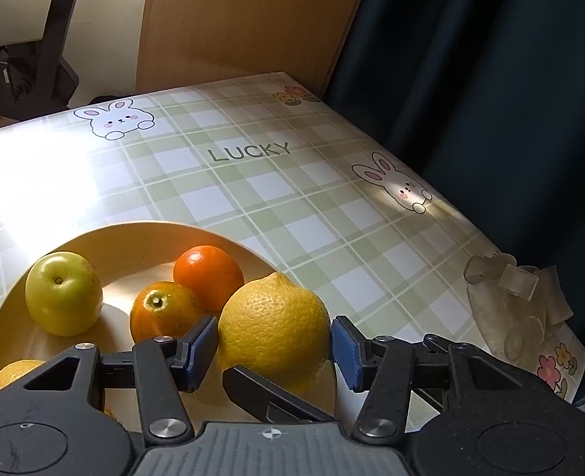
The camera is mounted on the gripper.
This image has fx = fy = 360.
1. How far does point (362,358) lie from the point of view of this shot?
Roughly 105 mm
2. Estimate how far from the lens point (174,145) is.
Roughly 317 mm
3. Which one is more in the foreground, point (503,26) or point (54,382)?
Point (54,382)
